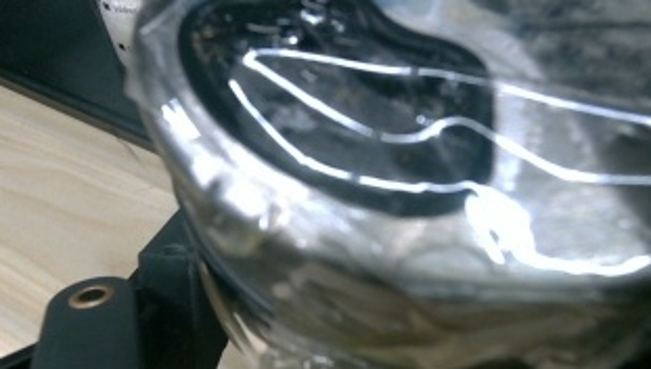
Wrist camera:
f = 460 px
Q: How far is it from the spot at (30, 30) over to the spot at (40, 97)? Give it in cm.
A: That's roughly 5.9 centimeters.
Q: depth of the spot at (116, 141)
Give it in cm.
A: 25.2 centimeters from the camera.
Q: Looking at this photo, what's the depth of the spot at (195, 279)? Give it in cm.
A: Depth: 7.5 centimeters.
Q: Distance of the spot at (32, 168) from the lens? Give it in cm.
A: Its depth is about 24.1 centimeters.
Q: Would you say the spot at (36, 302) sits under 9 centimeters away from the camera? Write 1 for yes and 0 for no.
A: 0
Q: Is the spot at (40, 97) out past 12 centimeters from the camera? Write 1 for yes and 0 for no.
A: 1
